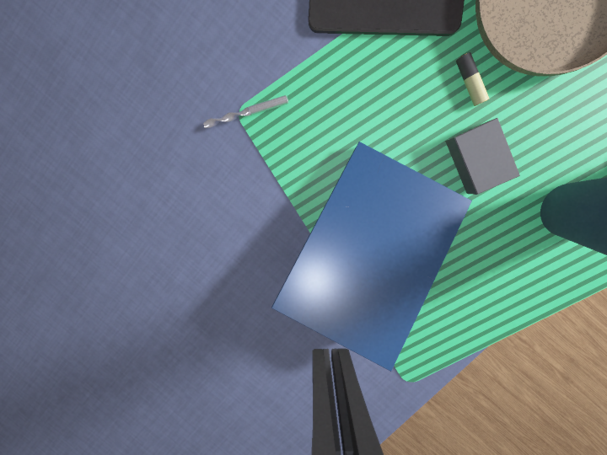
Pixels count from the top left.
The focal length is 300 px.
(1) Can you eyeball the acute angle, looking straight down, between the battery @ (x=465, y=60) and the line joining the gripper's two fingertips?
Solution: 65 degrees
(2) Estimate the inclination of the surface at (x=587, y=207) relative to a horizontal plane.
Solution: 83 degrees
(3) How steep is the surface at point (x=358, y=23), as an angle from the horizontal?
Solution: 0 degrees
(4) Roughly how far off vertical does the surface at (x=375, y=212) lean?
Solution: 75 degrees
